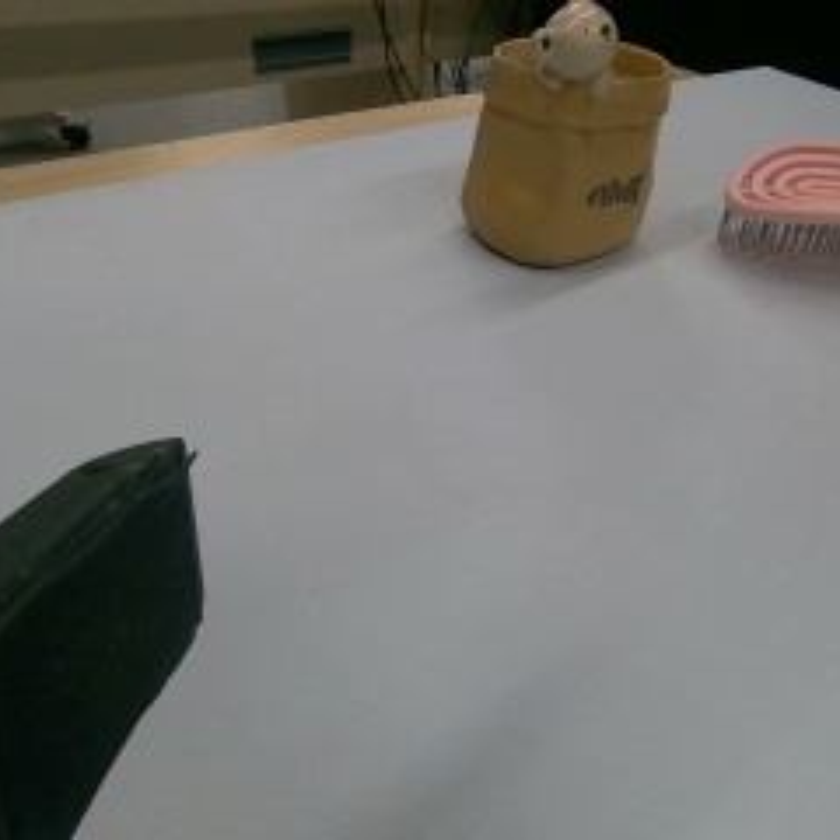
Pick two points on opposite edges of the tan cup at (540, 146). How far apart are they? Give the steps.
Physical size ≈ 7.5 cm
Edges: (477, 134), (652, 169)
Size in the image = √((652 − 477)² + (169 − 134)²) = 178 px
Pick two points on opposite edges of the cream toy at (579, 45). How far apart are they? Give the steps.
Physical size ≈ 2.9 cm
Edges: (532, 38), (612, 50)
Size in the image = √((612 − 532)² + (50 − 38)²) = 81 px
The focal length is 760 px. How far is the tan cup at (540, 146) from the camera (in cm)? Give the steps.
Depth = focal length × physical size ÷ size in the image = 760 × 7.5 ÷ 178 = 32.0 cm
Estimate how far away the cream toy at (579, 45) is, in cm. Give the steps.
Depth = focal length × physical size ÷ size in the image = 760 × 2.9 ÷ 81 = 27.2 cm
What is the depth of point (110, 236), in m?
0.32
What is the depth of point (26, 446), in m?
0.22
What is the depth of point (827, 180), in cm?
34.9
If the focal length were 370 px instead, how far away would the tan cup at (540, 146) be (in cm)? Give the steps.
Depth = focal length × physical size ÷ size in the image = 370 × 7.5 ÷ 178 = 15.6 cm
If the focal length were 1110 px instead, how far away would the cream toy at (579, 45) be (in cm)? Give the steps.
Depth = focal length × physical size ÷ size in the image = 1110 × 2.9 ÷ 81 = 39.7 cm
